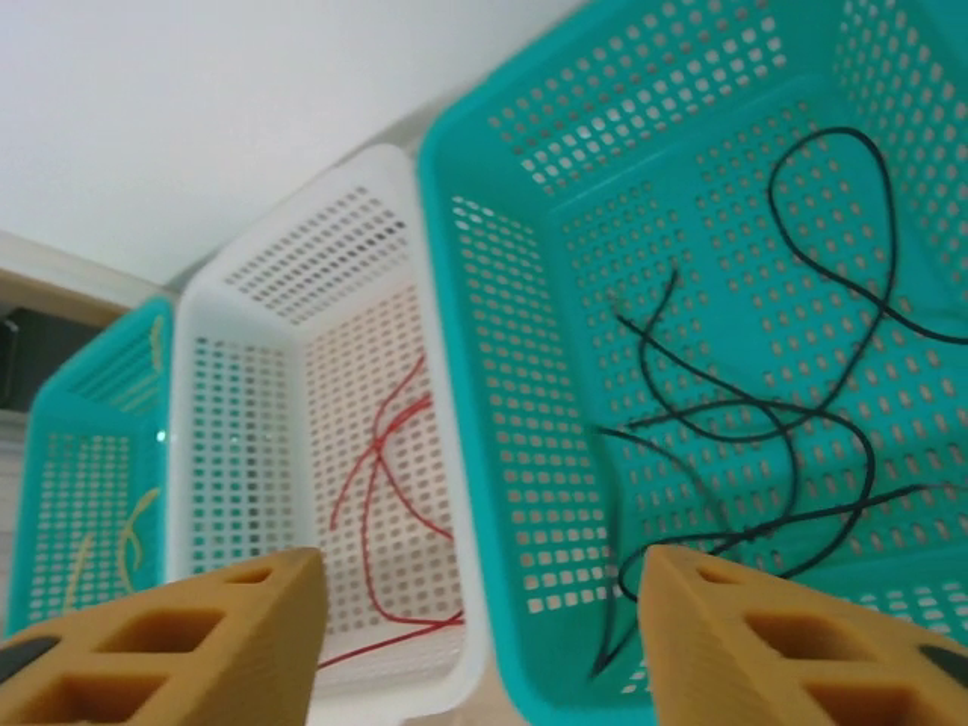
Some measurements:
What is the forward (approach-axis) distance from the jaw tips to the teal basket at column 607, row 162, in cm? 35.6 cm
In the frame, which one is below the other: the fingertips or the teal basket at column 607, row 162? The fingertips
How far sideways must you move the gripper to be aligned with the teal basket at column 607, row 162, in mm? Right 82 mm
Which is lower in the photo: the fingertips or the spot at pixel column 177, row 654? The spot at pixel column 177, row 654
